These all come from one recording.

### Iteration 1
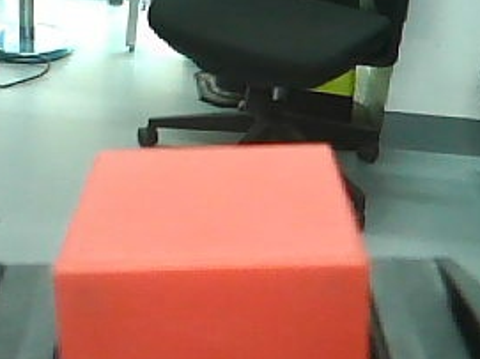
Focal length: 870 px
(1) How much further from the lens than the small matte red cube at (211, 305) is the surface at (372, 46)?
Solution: ~1.91 meters
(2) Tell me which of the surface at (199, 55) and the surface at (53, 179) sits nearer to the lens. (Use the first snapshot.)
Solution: the surface at (199, 55)
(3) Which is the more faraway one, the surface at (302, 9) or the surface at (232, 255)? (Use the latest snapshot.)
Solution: the surface at (302, 9)

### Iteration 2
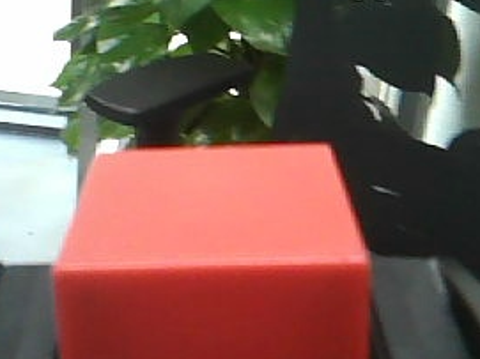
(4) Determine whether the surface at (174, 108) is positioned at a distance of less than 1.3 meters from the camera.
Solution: yes
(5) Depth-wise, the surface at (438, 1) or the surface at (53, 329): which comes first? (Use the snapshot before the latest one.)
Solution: the surface at (53, 329)

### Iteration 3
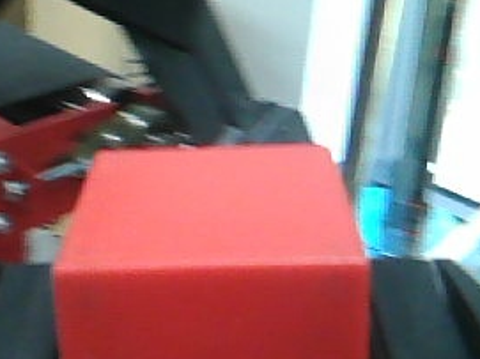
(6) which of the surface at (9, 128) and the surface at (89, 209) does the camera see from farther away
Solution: the surface at (9, 128)
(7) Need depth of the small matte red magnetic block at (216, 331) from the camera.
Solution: ~0.09 meters
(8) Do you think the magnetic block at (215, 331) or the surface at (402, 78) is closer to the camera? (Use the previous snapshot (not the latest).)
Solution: the magnetic block at (215, 331)
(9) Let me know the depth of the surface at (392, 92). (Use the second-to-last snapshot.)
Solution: ~1.05 meters
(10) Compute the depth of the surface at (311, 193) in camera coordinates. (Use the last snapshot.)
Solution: ~0.10 meters
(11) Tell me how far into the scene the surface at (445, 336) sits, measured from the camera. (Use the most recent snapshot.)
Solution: ~0.10 meters
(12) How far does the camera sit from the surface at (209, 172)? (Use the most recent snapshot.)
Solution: ~0.11 meters
